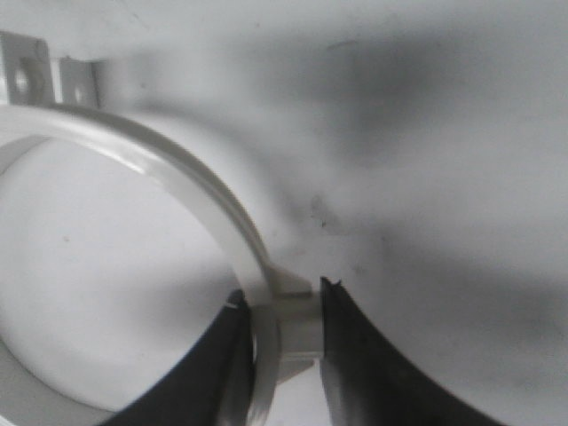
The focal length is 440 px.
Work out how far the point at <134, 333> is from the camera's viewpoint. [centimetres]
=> about 16.6cm
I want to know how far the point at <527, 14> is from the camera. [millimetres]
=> about 137mm
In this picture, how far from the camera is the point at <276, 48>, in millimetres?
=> about 144mm
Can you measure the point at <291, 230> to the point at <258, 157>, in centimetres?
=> about 2.8cm
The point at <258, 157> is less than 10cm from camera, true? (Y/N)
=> N
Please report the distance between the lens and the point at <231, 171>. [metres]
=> about 0.153m
